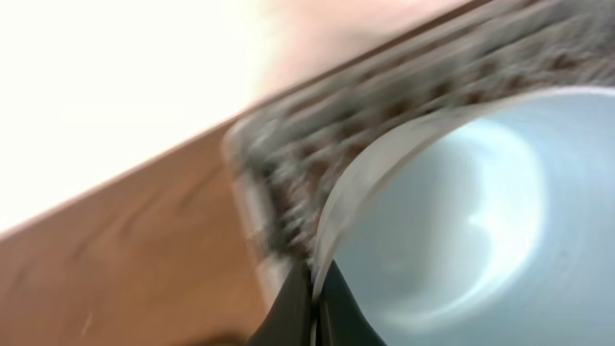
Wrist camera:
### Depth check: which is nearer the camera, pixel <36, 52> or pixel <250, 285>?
pixel <36, 52>

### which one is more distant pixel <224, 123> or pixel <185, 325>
pixel <224, 123>

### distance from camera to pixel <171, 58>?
approximately 35 cm

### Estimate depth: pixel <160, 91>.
approximately 39 cm

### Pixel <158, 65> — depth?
approximately 36 cm

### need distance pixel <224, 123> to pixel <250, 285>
approximately 25 cm

